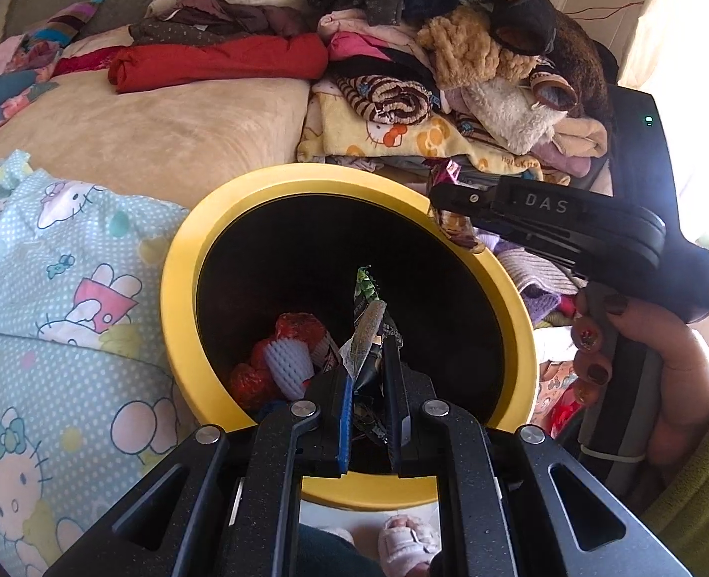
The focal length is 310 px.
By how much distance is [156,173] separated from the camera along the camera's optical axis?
0.871 feet

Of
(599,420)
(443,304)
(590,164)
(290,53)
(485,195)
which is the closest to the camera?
(599,420)

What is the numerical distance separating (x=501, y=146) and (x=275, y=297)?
0.681m

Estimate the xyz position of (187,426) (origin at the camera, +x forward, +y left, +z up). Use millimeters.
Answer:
(165, 109, -90)

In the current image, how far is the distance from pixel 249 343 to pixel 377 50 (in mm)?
681

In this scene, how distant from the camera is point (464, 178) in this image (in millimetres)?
714

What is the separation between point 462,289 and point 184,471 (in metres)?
0.273

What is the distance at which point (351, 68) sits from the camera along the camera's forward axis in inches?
23.45

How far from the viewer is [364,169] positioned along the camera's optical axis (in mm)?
739

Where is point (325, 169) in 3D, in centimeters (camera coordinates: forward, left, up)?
(26.2, 2.6, 10.6)

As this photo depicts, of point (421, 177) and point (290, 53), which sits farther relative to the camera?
point (421, 177)

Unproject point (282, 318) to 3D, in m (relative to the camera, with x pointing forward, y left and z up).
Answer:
(0.373, 0.089, -0.037)

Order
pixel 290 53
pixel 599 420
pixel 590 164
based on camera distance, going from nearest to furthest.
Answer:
1. pixel 599 420
2. pixel 290 53
3. pixel 590 164

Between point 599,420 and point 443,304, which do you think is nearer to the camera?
point 599,420

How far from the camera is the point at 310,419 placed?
3.01 inches

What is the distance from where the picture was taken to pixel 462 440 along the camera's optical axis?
65mm

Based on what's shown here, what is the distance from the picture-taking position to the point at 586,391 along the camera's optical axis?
0.384 feet

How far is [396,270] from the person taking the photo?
0.324m

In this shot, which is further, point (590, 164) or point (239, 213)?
point (590, 164)

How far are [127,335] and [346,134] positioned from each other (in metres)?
0.627

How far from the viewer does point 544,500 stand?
0.141 ft

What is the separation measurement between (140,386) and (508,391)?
0.246 metres

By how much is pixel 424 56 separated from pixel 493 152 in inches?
11.85
